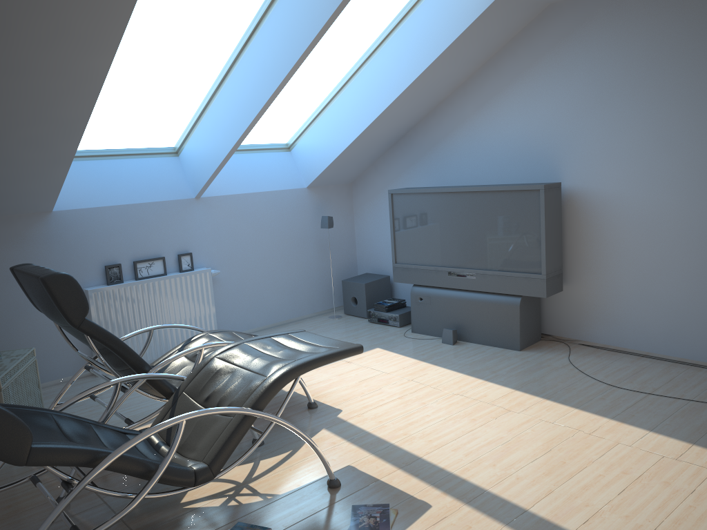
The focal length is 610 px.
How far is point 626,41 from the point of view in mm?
4742

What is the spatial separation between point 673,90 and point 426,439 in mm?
3154

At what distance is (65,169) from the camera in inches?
185

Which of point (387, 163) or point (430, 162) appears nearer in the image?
point (430, 162)

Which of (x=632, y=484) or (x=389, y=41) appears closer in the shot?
(x=632, y=484)

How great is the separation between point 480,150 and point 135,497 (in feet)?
14.7

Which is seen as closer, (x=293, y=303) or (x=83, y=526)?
(x=83, y=526)

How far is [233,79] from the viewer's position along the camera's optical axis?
17.1 feet

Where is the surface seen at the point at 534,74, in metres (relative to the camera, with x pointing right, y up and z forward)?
(1.59, 1.67, 5.37)

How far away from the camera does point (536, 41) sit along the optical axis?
5304 mm

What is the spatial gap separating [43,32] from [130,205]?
97.4 inches

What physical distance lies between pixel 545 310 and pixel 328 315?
8.42 ft

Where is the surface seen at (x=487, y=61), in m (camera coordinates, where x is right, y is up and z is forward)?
(1.25, 1.90, 5.72)

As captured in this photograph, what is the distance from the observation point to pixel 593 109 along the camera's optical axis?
16.5 ft

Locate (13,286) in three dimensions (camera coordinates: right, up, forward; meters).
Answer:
(-2.82, -0.18, 5.08)

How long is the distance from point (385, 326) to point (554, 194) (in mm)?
2298

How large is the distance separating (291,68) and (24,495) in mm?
3305

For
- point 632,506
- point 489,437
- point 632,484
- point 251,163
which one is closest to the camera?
point 632,506

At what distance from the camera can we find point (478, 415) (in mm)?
4101

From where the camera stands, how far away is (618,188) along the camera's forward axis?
497cm

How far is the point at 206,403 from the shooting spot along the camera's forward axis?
3.26 m

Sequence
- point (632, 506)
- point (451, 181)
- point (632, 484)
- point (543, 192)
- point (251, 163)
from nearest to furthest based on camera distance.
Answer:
point (632, 506) → point (632, 484) → point (543, 192) → point (451, 181) → point (251, 163)

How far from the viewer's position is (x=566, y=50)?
5116 mm
